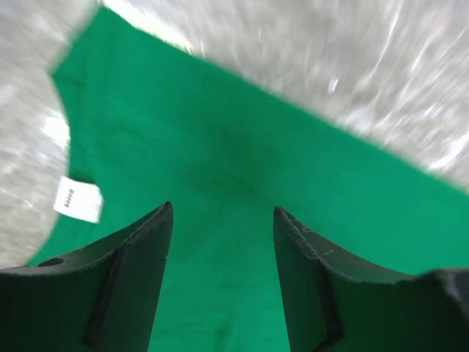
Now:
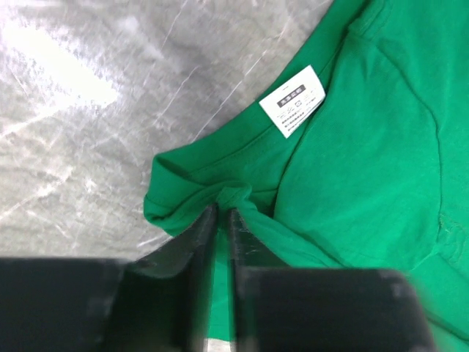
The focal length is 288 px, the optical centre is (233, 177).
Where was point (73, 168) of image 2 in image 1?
[27, 145]
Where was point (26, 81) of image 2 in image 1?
out of view
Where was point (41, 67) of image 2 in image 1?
out of view
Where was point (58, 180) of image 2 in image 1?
[18, 157]
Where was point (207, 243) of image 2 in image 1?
on the gripper
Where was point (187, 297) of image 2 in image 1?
on the gripper
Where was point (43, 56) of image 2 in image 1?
out of view
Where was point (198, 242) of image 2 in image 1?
on the gripper
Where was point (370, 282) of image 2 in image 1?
on the gripper
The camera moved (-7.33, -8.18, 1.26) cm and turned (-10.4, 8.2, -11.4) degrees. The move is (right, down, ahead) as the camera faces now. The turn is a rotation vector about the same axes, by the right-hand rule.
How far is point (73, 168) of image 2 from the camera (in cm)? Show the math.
In image 1: (27, 145)
Lens distortion: small
With the camera's turn undone = (27, 145) rotated by (10.4, -8.2, 11.4) degrees = (-39, 30)
Shift in y = 30 − 168 = -138 px
Pixels from centre = 30 − 177 = -147 px
Depth = (focal length × move down − pixels from centre × move ahead) / shift = (288 × (-8.18) − (-147) × 1.26) / (-138) = (-2355.84 − (-185.22)) / (-138) = -2170.62 / (-138) = 15.7 cm
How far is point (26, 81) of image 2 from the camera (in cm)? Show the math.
In image 1: out of view, so can't triangulate
Depth by eye ≈ 12.8 cm
